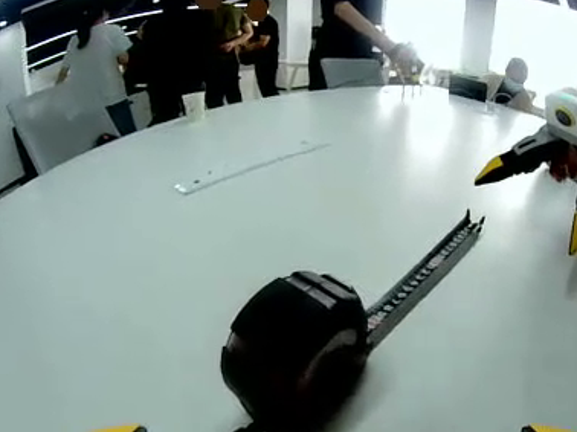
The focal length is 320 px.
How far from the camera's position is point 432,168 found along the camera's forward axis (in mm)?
536

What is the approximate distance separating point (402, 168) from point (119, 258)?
1.486 feet

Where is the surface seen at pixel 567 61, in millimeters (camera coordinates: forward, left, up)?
(3142, -3965, 2732)

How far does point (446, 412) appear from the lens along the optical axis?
6.48 inches

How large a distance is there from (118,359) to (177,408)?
79mm

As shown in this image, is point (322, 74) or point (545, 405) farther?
point (322, 74)

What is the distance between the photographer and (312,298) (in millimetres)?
145

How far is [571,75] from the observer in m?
3.162

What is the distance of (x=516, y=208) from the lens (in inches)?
16.15

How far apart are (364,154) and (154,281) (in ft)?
1.425

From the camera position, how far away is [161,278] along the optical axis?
310 millimetres

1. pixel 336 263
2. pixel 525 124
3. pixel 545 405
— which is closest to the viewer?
pixel 545 405

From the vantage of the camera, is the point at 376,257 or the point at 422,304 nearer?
the point at 422,304

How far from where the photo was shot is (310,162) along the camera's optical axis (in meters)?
0.560

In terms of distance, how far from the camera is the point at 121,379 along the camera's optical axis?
209 mm

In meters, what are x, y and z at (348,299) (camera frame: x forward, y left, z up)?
(0.150, -0.029, -0.041)

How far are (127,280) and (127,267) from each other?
23 mm

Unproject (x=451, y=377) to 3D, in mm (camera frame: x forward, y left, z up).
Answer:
(188, -116, -114)

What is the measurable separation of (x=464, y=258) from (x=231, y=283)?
243 mm

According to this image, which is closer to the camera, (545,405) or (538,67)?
(545,405)

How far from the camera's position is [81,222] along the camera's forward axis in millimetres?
453

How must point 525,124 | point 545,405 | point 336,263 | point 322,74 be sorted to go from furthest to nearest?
point 322,74, point 525,124, point 336,263, point 545,405

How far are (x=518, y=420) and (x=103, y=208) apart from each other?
0.602 m
